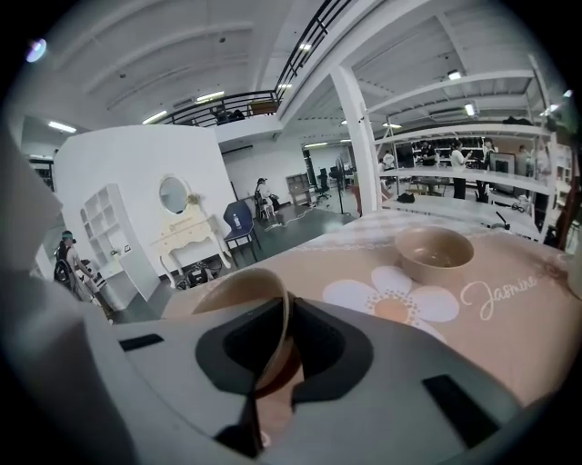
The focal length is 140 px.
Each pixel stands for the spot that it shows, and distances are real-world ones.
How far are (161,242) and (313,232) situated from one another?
235.2 cm

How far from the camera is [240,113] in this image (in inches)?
123.50

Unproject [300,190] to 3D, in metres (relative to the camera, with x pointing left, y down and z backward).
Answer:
(-0.450, -1.589, -5.263)

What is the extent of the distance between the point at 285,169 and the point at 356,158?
363.2 cm

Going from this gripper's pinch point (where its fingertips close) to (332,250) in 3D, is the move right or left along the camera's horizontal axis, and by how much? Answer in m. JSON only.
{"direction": "right", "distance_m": 0.103}

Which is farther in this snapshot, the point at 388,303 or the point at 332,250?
the point at 332,250

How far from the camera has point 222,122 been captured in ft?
9.782

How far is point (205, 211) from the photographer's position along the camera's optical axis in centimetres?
195.9

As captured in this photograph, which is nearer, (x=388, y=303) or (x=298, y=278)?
(x=388, y=303)

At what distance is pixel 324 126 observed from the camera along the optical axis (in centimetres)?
413.8

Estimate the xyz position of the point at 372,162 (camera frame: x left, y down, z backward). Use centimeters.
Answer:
(-113.6, -93.6, -159.3)

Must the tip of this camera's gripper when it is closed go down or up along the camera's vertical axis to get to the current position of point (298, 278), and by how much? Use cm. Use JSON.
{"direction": "down", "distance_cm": 3.3}

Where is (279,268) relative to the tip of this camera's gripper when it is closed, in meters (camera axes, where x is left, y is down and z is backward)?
(0.013, 0.027, -0.176)

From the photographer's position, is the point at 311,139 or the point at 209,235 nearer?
the point at 209,235

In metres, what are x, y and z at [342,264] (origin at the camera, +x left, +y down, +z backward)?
(-0.098, 0.063, -0.238)

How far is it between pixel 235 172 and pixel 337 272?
4.959m

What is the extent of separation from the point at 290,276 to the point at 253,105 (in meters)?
4.749

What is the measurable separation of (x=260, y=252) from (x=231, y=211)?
2.533ft

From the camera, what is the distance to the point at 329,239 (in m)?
0.344

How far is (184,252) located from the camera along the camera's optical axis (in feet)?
6.083

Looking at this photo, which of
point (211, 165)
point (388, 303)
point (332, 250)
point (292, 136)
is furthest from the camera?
point (292, 136)

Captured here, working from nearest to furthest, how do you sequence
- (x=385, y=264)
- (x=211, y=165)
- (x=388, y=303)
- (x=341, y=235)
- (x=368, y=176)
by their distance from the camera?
(x=388, y=303)
(x=385, y=264)
(x=341, y=235)
(x=368, y=176)
(x=211, y=165)

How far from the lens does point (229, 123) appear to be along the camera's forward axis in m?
2.855

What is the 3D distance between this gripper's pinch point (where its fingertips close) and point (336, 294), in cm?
11.2

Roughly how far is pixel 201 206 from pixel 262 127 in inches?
110.17

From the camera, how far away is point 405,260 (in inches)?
5.82

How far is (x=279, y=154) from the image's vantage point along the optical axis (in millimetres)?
4696
